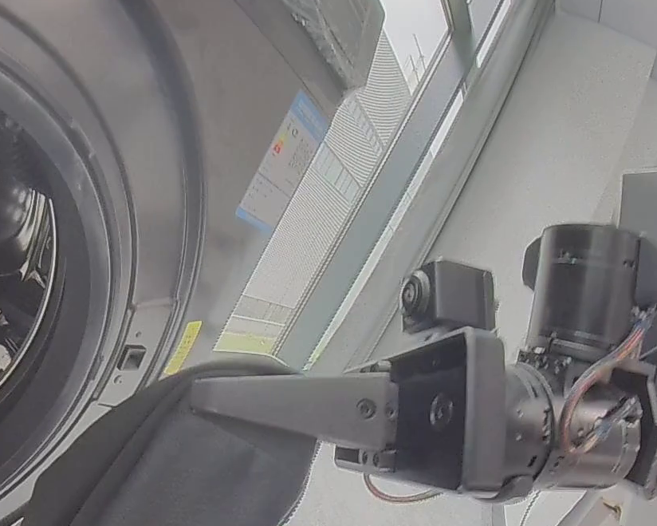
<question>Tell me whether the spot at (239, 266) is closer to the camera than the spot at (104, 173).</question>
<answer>nope</answer>
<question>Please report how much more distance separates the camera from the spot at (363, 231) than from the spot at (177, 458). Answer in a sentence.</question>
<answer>The camera's distance to the spot at (363, 231) is greater than its distance to the spot at (177, 458) by 1901 mm.</answer>
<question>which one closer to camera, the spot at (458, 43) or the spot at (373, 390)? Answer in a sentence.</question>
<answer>Of the spot at (458, 43) and the spot at (373, 390), the camera is closer to the spot at (373, 390).</answer>
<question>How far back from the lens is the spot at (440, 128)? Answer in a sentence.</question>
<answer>Relative to the camera, the spot at (440, 128) sits at a depth of 2117 mm.</answer>
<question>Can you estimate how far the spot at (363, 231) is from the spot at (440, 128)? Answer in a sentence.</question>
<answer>The direct distance between the spot at (440, 128) and the spot at (363, 231) works out to 653 mm.</answer>
